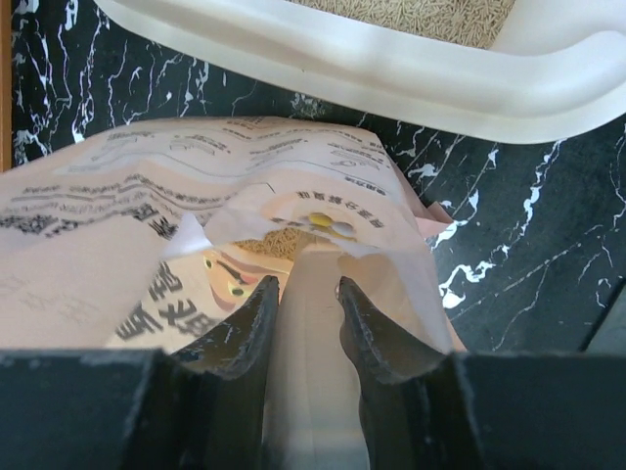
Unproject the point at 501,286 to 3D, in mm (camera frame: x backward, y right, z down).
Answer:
(-303, 147, 38)

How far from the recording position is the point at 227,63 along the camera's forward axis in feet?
0.764

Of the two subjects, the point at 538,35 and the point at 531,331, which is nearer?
the point at 538,35

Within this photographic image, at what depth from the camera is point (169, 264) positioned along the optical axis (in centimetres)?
15.1

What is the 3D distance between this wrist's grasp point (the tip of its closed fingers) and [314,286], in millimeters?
9

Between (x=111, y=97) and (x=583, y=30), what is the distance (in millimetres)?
374

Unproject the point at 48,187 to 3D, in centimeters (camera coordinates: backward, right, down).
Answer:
(-17.0, -12.0, -2.3)

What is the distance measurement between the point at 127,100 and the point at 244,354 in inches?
14.22

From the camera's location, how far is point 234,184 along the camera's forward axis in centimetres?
17.8

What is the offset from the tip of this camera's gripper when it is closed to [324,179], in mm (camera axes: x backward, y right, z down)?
(-27, 5, -47)

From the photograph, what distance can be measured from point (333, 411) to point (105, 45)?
39.2cm

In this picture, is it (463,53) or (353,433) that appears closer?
(353,433)

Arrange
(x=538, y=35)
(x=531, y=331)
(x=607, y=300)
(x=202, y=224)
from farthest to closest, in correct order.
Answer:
(x=531, y=331)
(x=607, y=300)
(x=538, y=35)
(x=202, y=224)

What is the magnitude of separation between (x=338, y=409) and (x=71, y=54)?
0.422 m

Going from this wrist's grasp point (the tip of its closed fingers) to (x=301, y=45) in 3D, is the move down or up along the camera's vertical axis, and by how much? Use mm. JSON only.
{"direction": "up", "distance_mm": 107}

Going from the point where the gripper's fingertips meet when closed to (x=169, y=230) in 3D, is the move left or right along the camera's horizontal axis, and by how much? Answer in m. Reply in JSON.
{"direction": "left", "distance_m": 0.057}

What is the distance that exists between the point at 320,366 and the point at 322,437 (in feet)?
0.066

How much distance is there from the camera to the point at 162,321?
0.151 m

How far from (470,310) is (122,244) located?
0.887 ft

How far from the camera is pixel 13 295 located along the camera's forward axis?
128mm

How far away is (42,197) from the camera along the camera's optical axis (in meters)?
0.164

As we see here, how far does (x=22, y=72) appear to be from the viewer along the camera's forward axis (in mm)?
388

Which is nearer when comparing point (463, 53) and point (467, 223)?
point (463, 53)

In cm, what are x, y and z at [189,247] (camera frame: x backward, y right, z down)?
(-14.4, -4.8, 0.3)

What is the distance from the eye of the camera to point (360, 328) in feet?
0.311

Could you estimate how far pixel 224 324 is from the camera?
0.321ft

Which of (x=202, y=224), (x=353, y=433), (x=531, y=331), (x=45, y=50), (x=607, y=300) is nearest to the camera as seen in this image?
(x=353, y=433)
